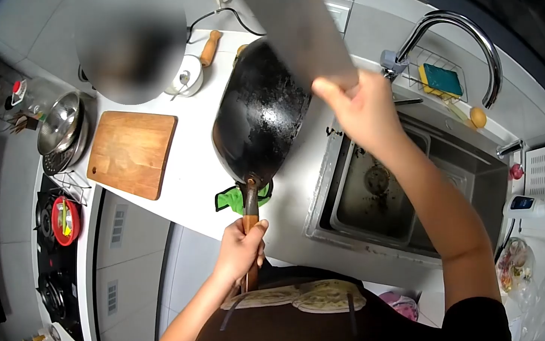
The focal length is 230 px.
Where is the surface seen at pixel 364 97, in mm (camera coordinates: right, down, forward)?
(92, -76, 214)

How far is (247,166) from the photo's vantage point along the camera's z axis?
33.4cm

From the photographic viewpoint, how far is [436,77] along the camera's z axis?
0.39 metres

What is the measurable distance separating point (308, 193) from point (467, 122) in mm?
555

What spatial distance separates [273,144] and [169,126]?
42.3 centimetres

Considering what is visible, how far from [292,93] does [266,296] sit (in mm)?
248

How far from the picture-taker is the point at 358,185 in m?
0.67

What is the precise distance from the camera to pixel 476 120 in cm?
49.7

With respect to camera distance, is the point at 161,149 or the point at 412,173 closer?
the point at 412,173

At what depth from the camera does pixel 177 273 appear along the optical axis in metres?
1.45

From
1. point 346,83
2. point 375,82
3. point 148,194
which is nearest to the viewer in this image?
point 375,82

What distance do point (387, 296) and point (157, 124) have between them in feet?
4.74

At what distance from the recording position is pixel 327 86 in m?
0.24

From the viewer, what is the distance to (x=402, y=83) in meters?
0.57

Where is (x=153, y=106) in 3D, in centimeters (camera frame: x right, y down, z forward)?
(-37.0, -19.8, 62.6)

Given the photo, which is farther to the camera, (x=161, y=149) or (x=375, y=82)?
(x=161, y=149)

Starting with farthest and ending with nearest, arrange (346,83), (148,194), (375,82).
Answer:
(148,194) → (346,83) → (375,82)

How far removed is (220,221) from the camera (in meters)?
0.56

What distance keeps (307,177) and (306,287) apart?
336mm

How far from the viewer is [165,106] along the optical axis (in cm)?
62.3

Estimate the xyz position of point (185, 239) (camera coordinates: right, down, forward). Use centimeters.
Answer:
(-60.4, 46.2, 144.6)

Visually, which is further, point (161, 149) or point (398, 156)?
point (161, 149)

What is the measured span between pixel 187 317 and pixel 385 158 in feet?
1.18
